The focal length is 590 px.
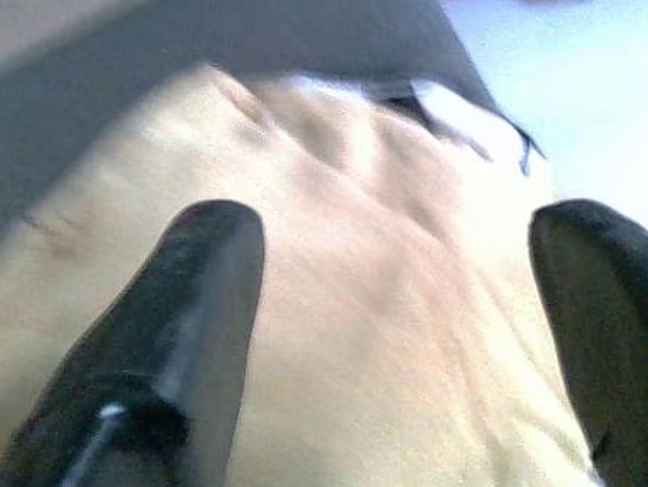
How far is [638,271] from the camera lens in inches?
2.69

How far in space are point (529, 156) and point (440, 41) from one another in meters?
0.092

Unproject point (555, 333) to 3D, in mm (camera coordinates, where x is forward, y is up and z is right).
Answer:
(96, -15, 39)

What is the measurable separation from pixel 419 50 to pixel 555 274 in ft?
0.872

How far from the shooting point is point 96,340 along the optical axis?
0.067 m

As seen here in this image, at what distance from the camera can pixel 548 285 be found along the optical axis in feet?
0.322

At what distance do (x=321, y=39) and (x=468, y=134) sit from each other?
0.134 m

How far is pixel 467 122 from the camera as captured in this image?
10.67 inches

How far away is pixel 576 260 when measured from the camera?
8.5 cm

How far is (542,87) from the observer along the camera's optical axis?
0.676 meters

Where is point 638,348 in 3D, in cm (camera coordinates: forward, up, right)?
(6.8, -1.3, 3.8)

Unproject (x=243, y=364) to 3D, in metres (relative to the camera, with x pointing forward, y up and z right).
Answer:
(0.092, -0.018, -0.012)

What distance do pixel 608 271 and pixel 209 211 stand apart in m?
0.059

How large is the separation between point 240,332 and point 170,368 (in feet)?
0.081

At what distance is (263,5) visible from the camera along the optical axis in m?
0.377

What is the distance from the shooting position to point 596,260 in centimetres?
7.7

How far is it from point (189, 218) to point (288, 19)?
31.0 centimetres

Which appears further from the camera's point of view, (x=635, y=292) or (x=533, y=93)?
(x=533, y=93)

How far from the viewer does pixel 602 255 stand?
7.6 centimetres
